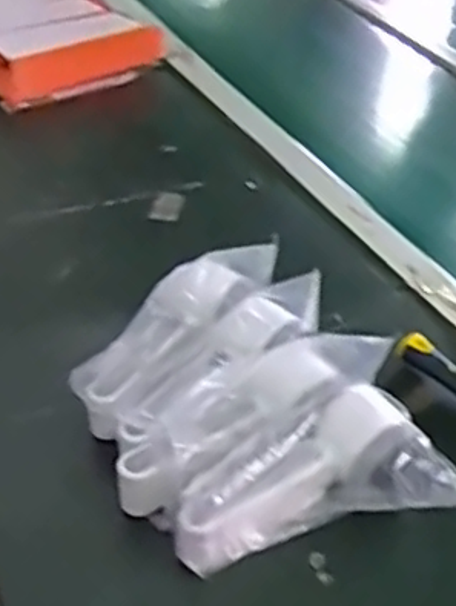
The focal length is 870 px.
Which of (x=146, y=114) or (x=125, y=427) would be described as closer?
(x=125, y=427)

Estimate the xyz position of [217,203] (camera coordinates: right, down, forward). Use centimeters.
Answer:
(-1.0, -9.6, 83.5)

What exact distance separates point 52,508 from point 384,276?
35.1 centimetres

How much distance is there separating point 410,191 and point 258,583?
190.4cm

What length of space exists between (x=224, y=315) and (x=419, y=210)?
1790 mm

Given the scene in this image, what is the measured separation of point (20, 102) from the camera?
0.96 meters

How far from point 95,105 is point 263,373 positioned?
0.60 m

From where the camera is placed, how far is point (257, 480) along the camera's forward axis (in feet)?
1.66

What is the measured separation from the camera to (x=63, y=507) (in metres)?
0.57

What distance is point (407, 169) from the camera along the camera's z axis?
228.8cm

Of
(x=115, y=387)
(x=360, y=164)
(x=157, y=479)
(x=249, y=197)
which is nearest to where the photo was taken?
(x=157, y=479)

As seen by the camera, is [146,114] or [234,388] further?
[146,114]

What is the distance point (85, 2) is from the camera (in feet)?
3.57

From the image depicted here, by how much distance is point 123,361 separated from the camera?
1.930 ft

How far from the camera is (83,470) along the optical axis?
582mm

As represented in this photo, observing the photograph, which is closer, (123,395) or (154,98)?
(123,395)

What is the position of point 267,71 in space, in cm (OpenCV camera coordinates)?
(10.9, -62.8, 235.7)

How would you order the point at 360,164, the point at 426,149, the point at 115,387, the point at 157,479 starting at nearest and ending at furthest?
the point at 157,479
the point at 115,387
the point at 426,149
the point at 360,164

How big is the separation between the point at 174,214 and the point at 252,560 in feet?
1.27

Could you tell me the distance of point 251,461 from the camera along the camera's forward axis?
20.37 inches

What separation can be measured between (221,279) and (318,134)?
200.2 centimetres

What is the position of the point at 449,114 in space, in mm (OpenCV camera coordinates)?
(555, -473, 2167)

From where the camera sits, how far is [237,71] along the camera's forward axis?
2.30 m
